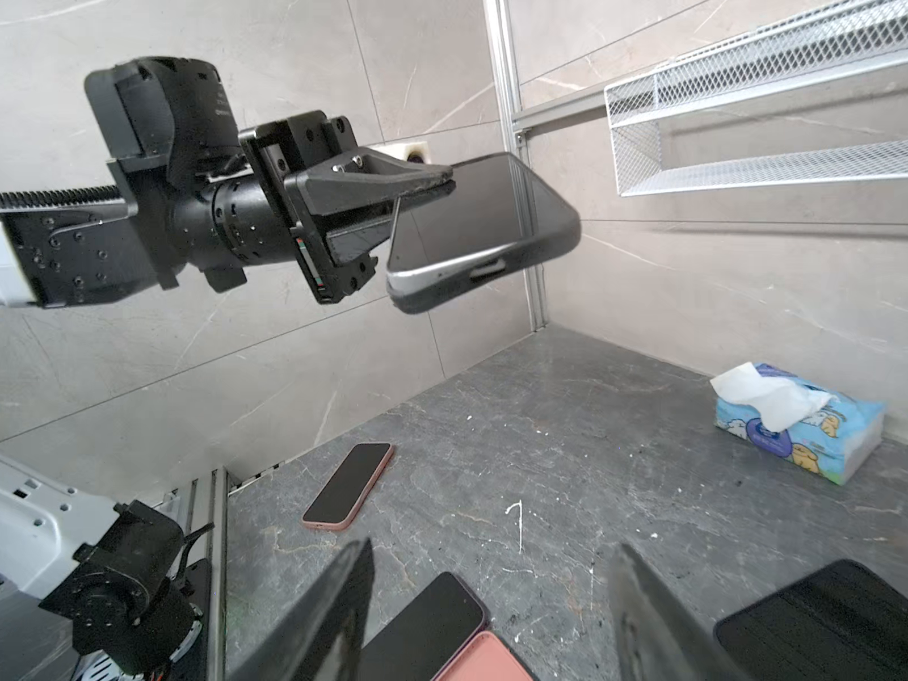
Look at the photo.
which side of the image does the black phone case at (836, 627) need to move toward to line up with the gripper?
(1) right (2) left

(2)

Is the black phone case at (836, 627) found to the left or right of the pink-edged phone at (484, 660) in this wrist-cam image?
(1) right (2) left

(1)

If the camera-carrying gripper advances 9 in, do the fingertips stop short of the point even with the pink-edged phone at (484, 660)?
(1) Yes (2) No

(2)

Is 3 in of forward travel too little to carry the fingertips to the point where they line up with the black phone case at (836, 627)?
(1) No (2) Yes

(2)

